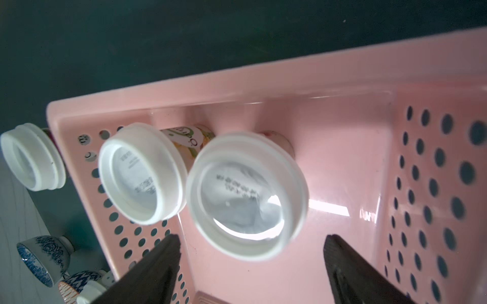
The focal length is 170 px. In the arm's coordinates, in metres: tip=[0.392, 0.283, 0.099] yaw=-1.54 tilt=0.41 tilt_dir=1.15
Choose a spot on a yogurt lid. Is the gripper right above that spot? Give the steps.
Yogurt lid: pixel (247, 195)
Where the gripper would land: (249, 245)
Offset right in the picture ≈ -0.003 m
Offset up in the picture ≈ 0.025 m
Picture right, in the arm's axes = (cos(yaw), sin(yaw)) = (cos(-1.54), sin(-1.54)) = (0.031, -1.000)
Picture up, in the arm's axes = (-sin(yaw), cos(yaw)) = (1.000, 0.031)
Move = offset right × picture right + offset up × picture up = -0.003 × (0.031, -1.000) + 0.025 × (1.000, 0.031) = (0.025, 0.004) m
Goal = tip + move = (0.392, 0.283) + (0.025, 0.004) = (0.417, 0.287) m
Length of the move = √(0.025² + 0.004²) = 0.025 m
Lined up (within 0.02 m)? 0.025 ≥ 0.02, so no
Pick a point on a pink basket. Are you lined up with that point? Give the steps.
Pink basket: pixel (347, 160)
Where the gripper would land: (249, 245)
Offset right in the picture ≈ 0.055 m
Offset up in the picture ≈ 0.027 m
Picture right, in the arm's axes = (cos(yaw), sin(yaw)) = (cos(-1.54), sin(-1.54)) = (0.031, -1.000)
Picture up, in the arm's axes = (-sin(yaw), cos(yaw)) = (1.000, 0.031)
Move = offset right × picture right + offset up × picture up = 0.055 × (0.031, -1.000) + 0.027 × (1.000, 0.031) = (0.029, -0.054) m
Goal = tip + move = (0.392, 0.283) + (0.029, -0.054) = (0.421, 0.229) m
Length of the move = √(0.029² + (-0.054)²) = 0.061 m
Lined up (within 0.02 m)? 0.061 ≥ 0.02, so no
